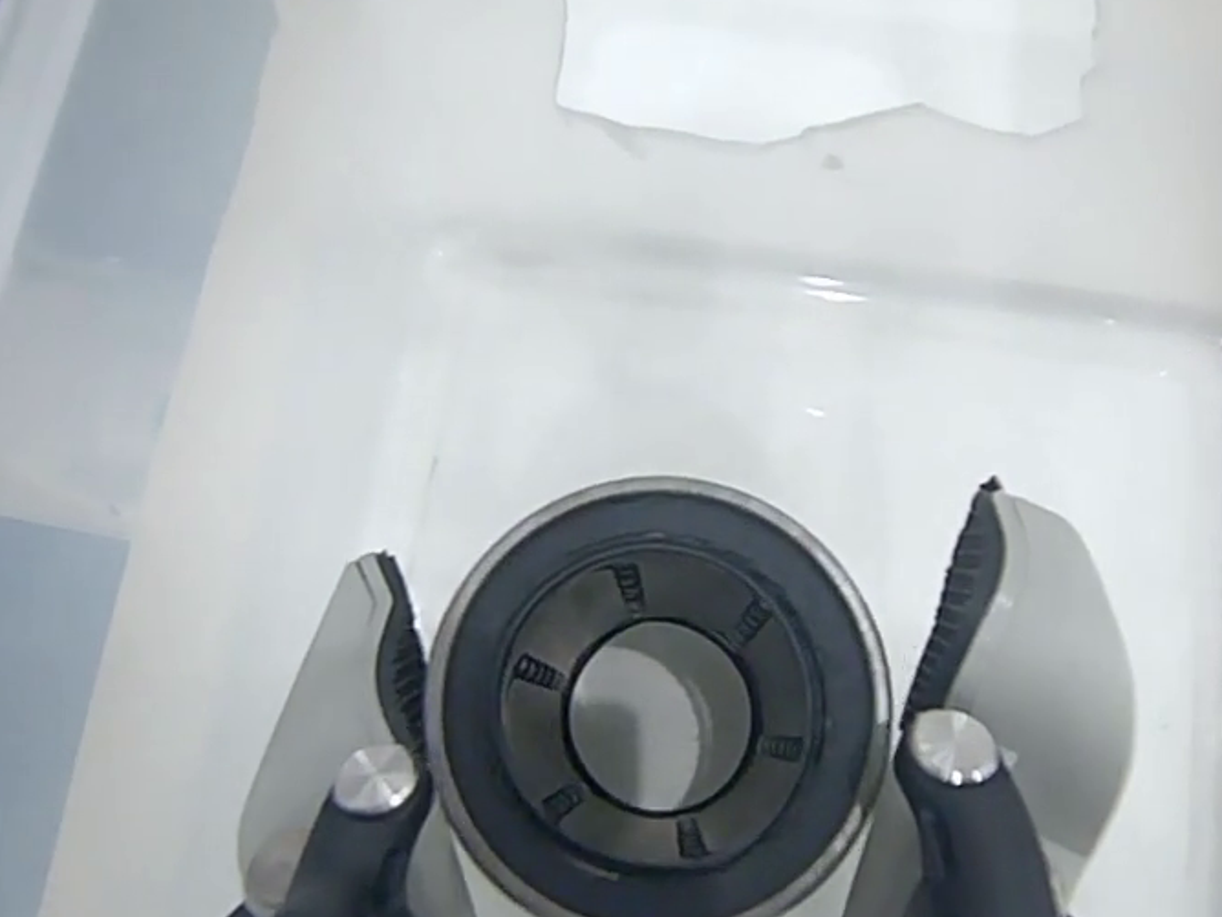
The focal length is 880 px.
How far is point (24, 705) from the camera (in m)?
0.090
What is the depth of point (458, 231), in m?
0.181
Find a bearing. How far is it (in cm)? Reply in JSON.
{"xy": [659, 837], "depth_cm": 9.8}
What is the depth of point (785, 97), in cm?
13.7
